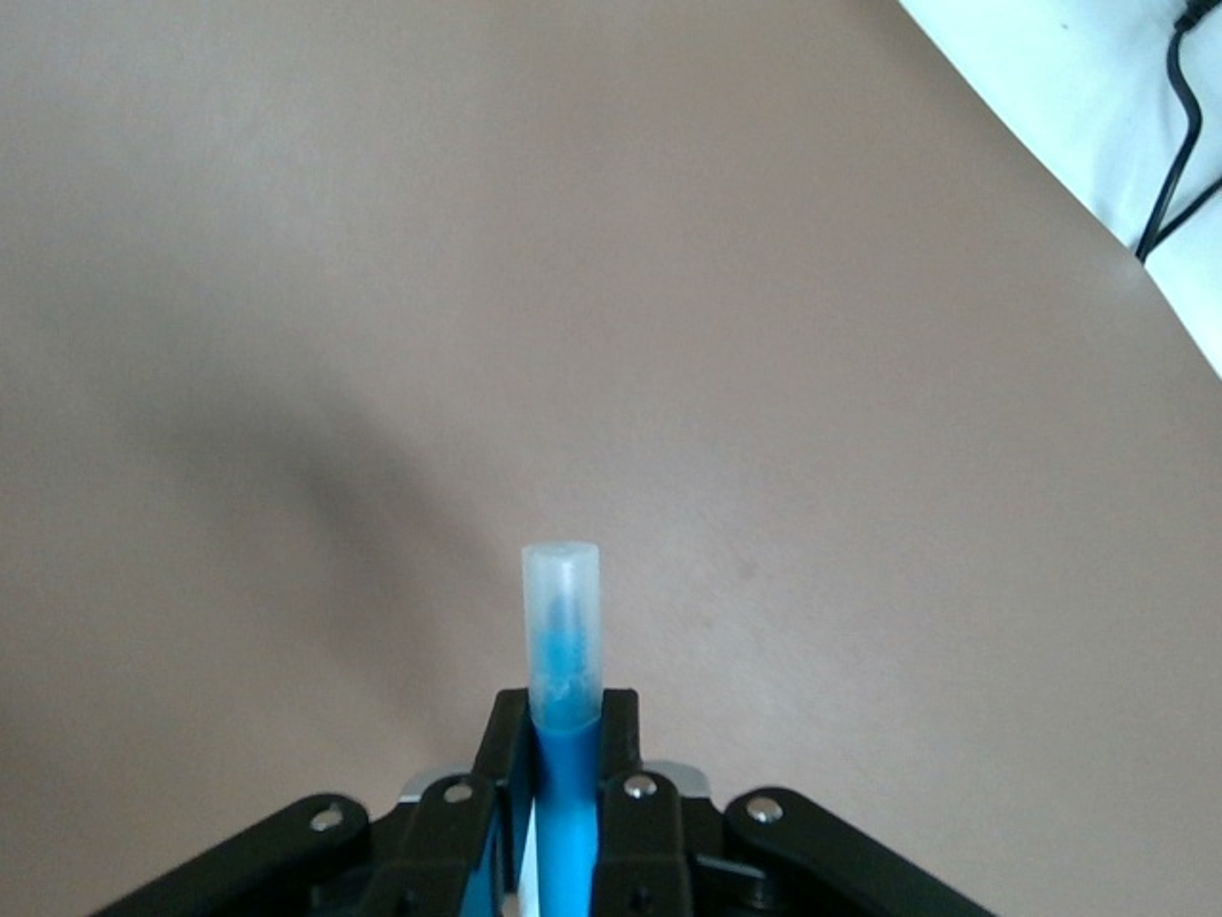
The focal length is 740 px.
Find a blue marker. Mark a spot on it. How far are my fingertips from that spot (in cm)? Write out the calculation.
Where the fingertips would meet: at (566, 730), depth ~ 16.4 cm
Blue marker: at (562, 568), depth ~ 14.4 cm
Forward = object depth - fingertip depth = 14.4 - 16.4 = -2.0 cm
Right of the fingertips ~ 0.0 cm
Down from the fingertips ~ -3.9 cm
Total distance = sqrt(forward**2 + right**2 + down**2) = sqrt((-2.0)**2 + 0.0**2 + (-3.9)**2) = 4.4 cm
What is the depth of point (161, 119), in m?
0.353
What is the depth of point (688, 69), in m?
0.389
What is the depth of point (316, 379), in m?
0.354
